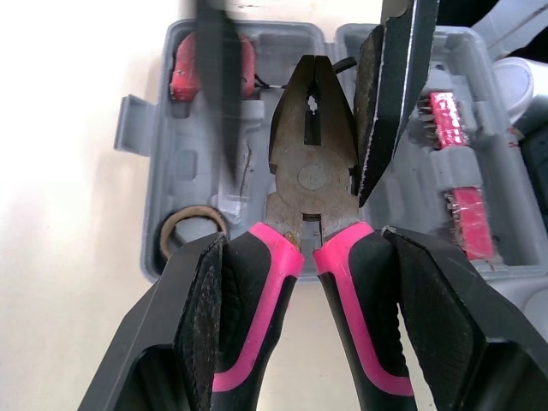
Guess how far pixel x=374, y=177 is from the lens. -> ~9.7 cm
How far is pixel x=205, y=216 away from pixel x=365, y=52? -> ~13.8 cm
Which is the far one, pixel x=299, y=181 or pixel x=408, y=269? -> Pixel x=299, y=181
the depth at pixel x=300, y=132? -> ~10.2 cm
